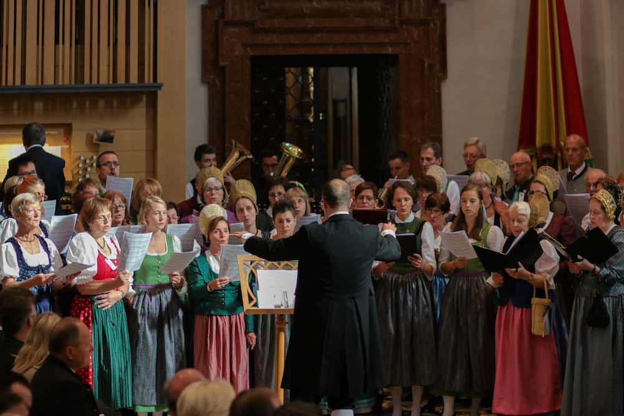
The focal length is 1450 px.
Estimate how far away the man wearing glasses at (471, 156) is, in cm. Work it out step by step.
Edge pixels: (478, 137), (469, 175)
Actual size ~ 35.1 cm
Size in pixels = sqrt((478 - 469)**2 + (175 - 137)**2) = 39 px
Depth = focal length * actual size / size in pixels = 1450 * 35.1 / 39 = 1305.0 cm
